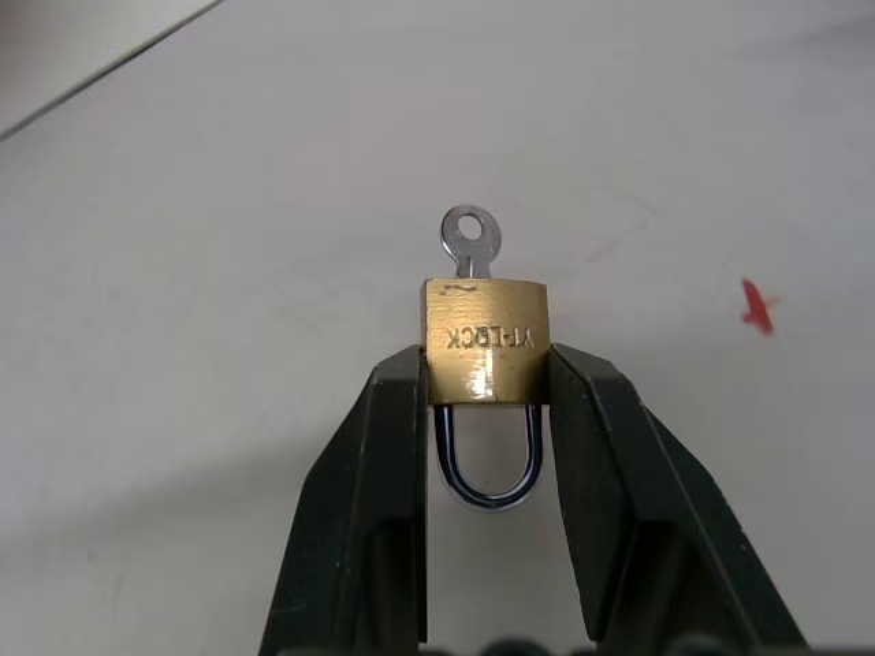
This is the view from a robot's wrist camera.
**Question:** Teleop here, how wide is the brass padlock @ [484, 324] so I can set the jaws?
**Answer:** I'd estimate 2.2 centimeters.

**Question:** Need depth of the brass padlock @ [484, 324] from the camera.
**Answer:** 10.1 centimeters from the camera.

